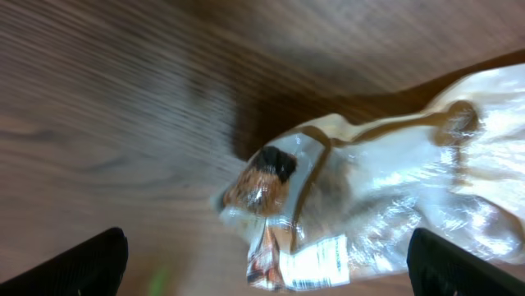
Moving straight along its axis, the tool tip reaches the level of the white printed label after 25 millimeters.
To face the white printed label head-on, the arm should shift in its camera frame down.
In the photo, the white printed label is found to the right of the gripper.
